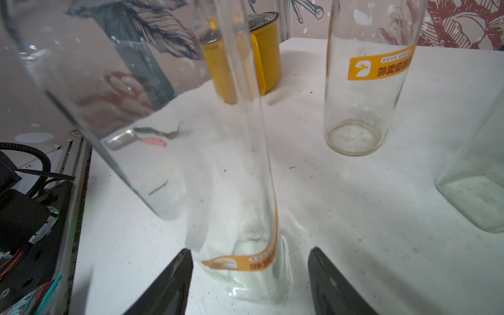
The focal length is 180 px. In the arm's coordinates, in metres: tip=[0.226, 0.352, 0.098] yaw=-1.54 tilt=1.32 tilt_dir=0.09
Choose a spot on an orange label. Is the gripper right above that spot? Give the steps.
Orange label: at (380, 66)
Where the gripper would land: (274, 299)
Error right in the picture ≈ 0.121 m
Error up in the picture ≈ 0.124 m
Picture right, in the arm's axes = (cos(yaw), sin(yaw)) = (cos(-1.54), sin(-1.54)) = (0.031, -1.000)
Picture up, in the arm's axes = (-sin(yaw), cos(yaw)) = (1.000, 0.031)
Move = error right · picture right + error up · picture up = 0.121 · (0.031, -1.000) + 0.124 · (1.000, 0.031) = (0.128, -0.117) m
Target = tip + move = (0.226, 0.352) + (0.128, -0.117) = (0.354, 0.235) m
Distance to move = √(0.128² + (-0.117)²) = 0.173 m
Lined up (within 0.02 m)? 0.173 ≥ 0.02, so no
